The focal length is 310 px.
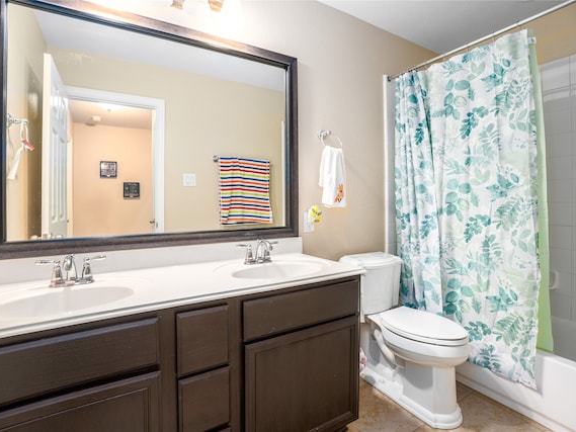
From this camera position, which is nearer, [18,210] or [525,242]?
[18,210]

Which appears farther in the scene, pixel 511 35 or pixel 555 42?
pixel 555 42

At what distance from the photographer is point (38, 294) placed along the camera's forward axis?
1089 mm

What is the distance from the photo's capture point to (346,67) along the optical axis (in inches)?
84.4

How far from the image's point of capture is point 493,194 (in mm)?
1750

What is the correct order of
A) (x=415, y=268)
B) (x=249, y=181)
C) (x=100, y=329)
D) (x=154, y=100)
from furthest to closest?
(x=415, y=268), (x=249, y=181), (x=154, y=100), (x=100, y=329)

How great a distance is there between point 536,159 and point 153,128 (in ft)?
6.45

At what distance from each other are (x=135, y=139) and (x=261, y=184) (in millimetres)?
705

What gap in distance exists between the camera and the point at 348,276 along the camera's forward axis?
4.74ft

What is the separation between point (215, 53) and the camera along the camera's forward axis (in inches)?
65.3

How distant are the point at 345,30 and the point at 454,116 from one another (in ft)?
3.11

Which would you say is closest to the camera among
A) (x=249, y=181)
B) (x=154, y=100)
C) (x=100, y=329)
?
(x=100, y=329)

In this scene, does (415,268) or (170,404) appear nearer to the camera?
(170,404)

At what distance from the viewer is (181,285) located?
1149 millimetres

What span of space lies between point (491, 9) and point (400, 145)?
3.54ft

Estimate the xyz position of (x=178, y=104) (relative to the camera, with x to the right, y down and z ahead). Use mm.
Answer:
(-560, -570, 1561)

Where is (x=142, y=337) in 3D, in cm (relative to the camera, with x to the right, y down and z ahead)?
(-46, 38, 96)

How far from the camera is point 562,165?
7.08 ft

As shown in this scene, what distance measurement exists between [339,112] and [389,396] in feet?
6.02

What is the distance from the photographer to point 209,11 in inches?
62.6

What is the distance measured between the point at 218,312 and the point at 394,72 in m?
2.26

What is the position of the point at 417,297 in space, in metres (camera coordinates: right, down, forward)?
(0.89, 0.56, 2.11)

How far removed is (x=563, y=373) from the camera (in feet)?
4.96
